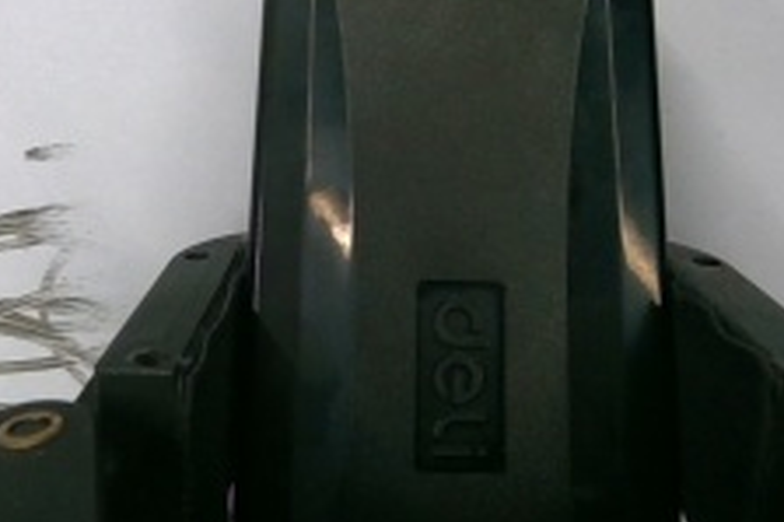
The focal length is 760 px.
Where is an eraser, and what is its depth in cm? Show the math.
Location: (456, 289)
Endpoints: (253, 269), (659, 269)
Size in pixels = 659 - 253 = 406 px
Actual size ≈ 4.1 cm
Distance = focal length × actual size / size in pixels = 760 × 4.1 / 406 = 7.7 cm
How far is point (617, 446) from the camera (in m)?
0.07
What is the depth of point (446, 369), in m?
0.07
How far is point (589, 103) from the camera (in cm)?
8.0
